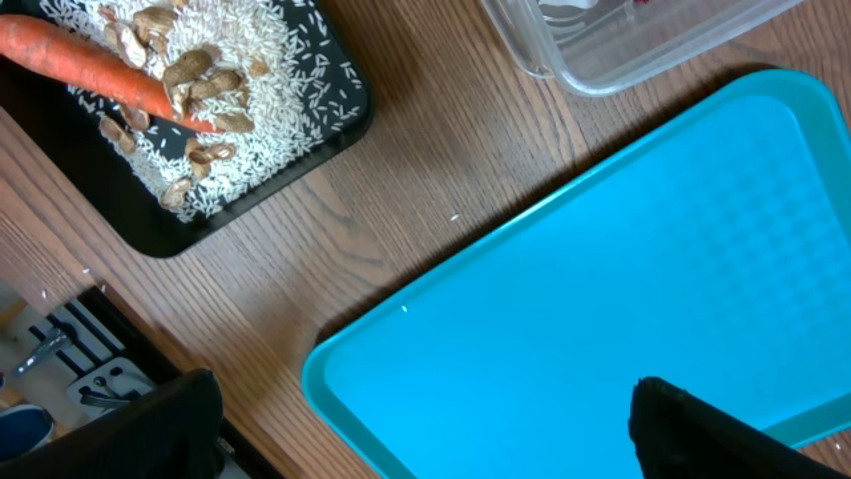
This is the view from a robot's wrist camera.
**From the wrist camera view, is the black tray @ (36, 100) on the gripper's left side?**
yes

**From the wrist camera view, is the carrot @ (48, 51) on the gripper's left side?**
yes

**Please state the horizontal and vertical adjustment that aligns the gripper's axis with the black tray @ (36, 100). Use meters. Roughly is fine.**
left by 0.25 meters; up by 0.03 meters

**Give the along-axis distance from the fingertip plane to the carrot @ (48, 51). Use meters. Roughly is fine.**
0.20 meters

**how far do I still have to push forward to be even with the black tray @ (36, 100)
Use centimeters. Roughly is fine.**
21 centimeters

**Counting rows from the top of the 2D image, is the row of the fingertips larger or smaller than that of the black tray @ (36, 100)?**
larger

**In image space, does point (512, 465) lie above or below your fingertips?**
below

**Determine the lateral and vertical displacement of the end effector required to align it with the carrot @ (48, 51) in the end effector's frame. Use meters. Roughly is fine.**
left by 0.22 meters; up by 0.06 meters

